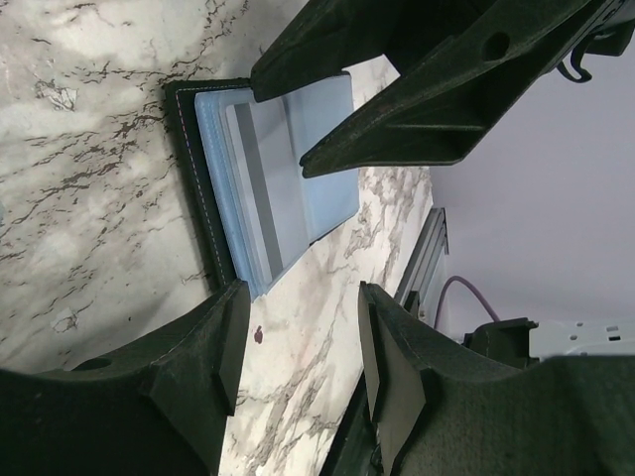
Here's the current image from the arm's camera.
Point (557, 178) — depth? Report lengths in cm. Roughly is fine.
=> Around 56 cm.
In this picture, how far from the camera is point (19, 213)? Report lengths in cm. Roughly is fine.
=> Somewhere near 11 cm.
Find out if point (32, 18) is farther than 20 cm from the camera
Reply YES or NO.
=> NO
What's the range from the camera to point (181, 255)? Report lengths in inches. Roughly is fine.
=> Its depth is about 6 in.
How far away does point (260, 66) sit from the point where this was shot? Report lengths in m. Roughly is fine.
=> Around 0.16 m.
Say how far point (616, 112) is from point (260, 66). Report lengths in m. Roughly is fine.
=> Around 0.52 m, point to point.
